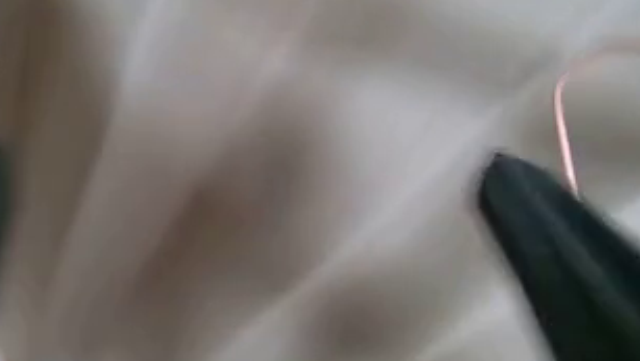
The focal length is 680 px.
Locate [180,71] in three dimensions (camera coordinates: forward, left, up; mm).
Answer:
(428, 89, 70)

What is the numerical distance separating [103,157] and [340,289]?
0.907ft

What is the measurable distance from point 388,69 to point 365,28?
3.7 cm

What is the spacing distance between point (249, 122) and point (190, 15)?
97mm

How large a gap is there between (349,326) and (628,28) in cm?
41.6

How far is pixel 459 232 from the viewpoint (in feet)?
1.92

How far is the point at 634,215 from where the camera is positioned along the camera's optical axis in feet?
1.86

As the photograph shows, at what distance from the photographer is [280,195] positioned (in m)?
0.54

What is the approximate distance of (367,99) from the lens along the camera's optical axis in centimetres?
45.2

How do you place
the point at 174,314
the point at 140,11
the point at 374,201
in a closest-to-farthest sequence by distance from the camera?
the point at 140,11 → the point at 374,201 → the point at 174,314

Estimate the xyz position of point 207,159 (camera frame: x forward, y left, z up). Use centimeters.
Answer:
(49.9, 8.3, 1.5)

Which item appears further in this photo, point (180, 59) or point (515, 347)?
point (515, 347)

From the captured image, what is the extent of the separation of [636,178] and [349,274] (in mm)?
244

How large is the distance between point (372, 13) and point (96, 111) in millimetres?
199

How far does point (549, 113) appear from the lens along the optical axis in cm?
47.1

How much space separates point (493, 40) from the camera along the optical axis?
0.42 m

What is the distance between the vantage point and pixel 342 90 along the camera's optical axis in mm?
446

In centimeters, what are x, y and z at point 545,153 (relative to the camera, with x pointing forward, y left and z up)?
(50.5, -15.4, 1.8)

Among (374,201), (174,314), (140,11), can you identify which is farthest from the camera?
(174,314)

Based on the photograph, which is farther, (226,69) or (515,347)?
(515,347)

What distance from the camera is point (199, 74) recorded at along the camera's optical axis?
1.410 ft

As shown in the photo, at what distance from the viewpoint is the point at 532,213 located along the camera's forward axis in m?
0.19

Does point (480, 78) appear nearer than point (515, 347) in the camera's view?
Yes
